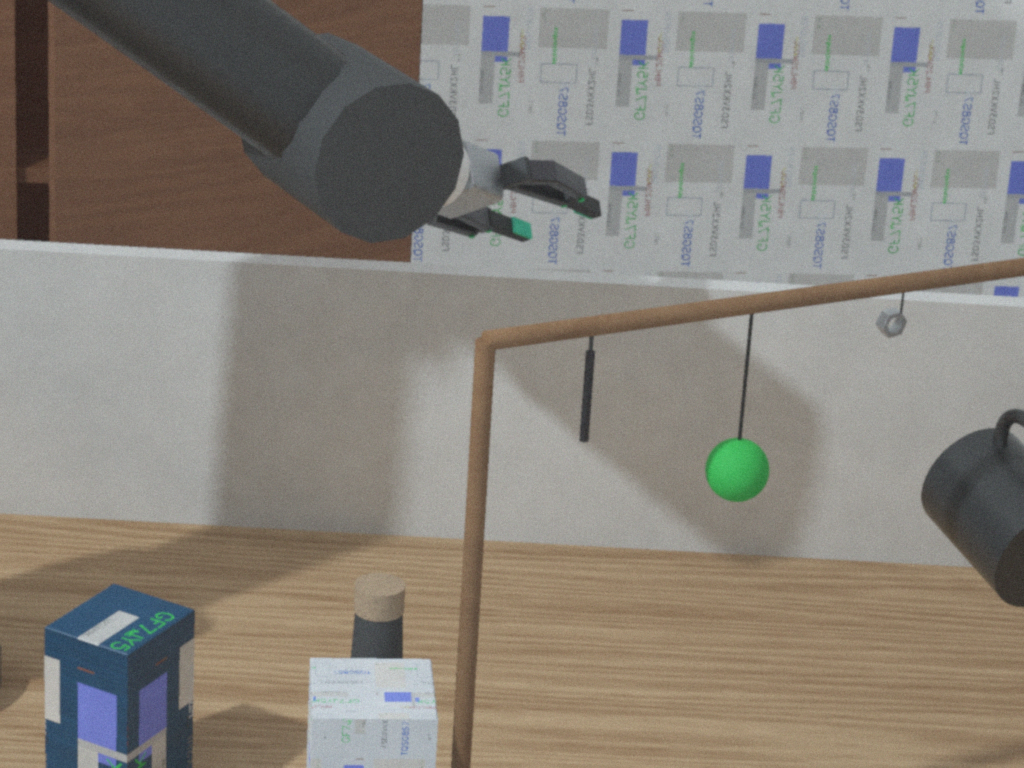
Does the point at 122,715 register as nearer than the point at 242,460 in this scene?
Yes

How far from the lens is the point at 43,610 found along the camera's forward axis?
2148mm

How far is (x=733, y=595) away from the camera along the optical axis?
2236 mm

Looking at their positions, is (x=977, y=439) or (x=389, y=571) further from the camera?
(x=389, y=571)

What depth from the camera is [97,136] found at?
2.59 metres

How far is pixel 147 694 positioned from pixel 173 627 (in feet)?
0.15

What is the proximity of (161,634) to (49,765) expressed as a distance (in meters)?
0.12

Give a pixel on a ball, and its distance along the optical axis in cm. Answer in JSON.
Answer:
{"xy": [737, 469], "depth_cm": 176.9}

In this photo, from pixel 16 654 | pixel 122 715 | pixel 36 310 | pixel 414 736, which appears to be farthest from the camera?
pixel 36 310

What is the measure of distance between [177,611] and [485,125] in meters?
2.44

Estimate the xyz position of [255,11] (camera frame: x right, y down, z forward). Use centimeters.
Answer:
(-16.6, -24.1, 186.9)

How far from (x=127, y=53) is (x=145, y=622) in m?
0.37

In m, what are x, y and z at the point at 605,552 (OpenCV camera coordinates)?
(0.074, 0.134, 2.291)

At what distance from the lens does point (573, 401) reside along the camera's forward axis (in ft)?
7.39

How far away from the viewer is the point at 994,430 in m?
1.91

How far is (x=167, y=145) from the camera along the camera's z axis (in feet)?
8.64

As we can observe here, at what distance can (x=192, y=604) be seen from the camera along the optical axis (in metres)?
2.17

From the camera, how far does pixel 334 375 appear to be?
2.24 m
